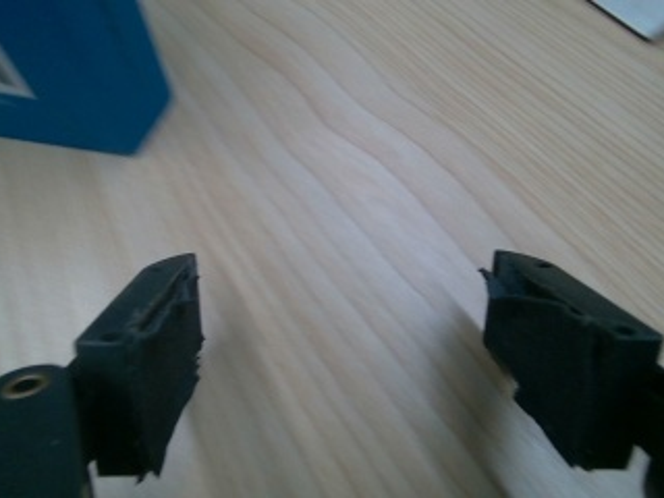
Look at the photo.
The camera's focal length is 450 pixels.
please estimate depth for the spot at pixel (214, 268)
117 mm

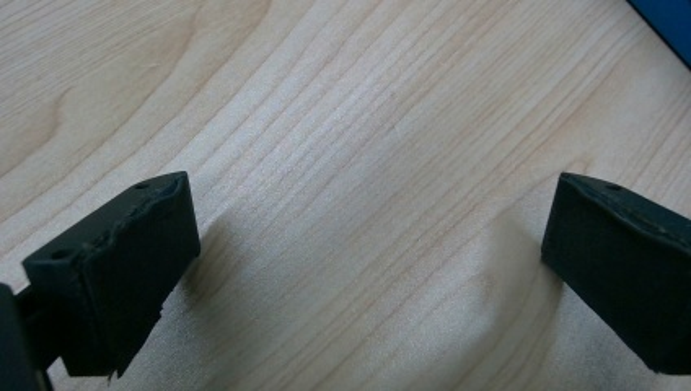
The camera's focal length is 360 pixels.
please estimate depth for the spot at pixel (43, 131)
109 mm

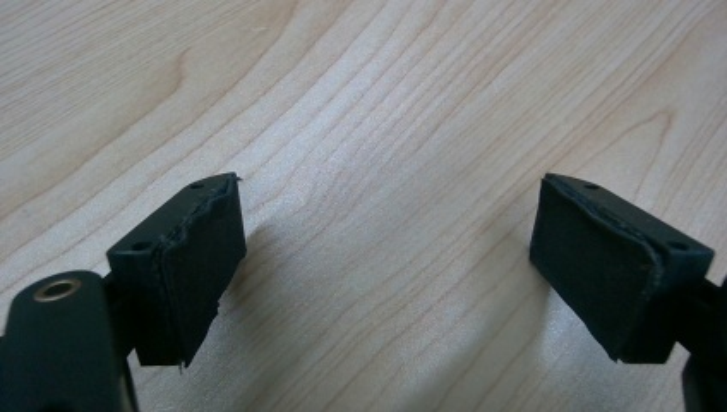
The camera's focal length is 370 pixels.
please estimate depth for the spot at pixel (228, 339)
93 mm

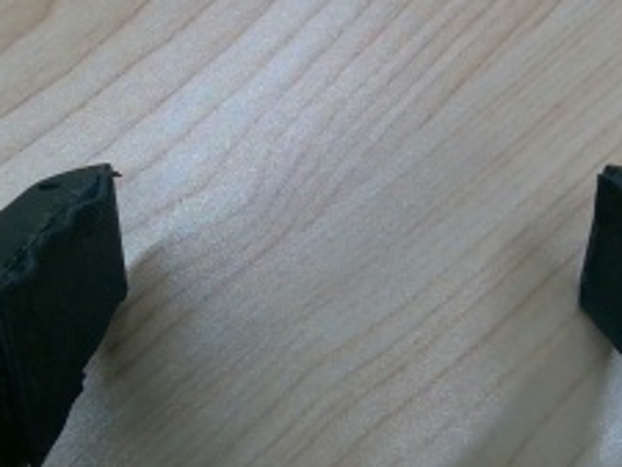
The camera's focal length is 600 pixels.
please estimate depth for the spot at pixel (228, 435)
94 mm

